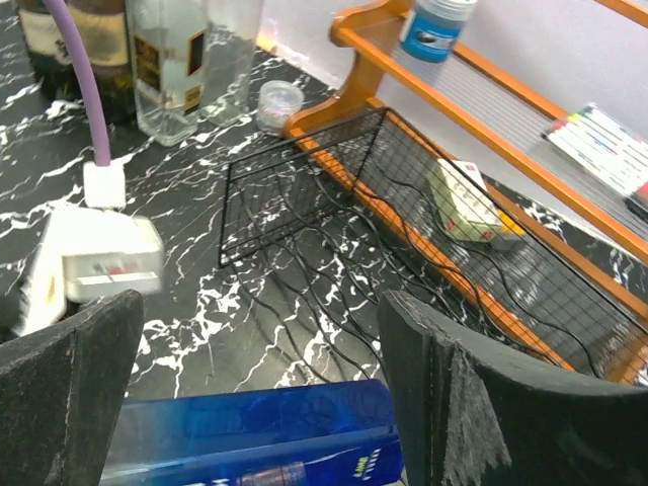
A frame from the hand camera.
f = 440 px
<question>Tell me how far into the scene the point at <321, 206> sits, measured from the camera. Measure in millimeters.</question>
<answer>That's 559 mm.</answer>
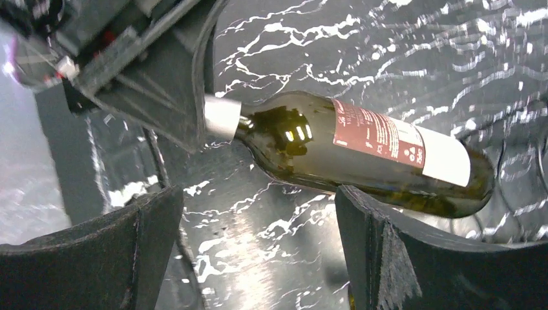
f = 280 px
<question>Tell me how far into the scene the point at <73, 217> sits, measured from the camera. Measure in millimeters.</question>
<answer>That's 326 mm.</answer>
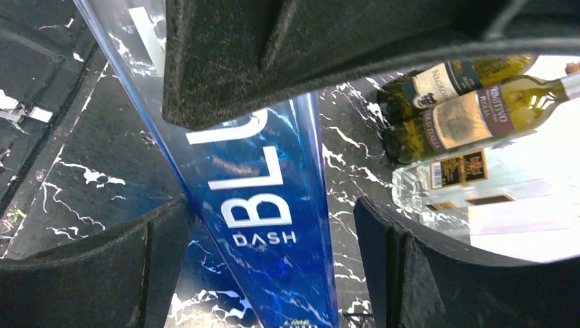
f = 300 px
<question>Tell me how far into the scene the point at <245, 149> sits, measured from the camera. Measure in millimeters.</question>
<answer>That's 108 mm.</answer>
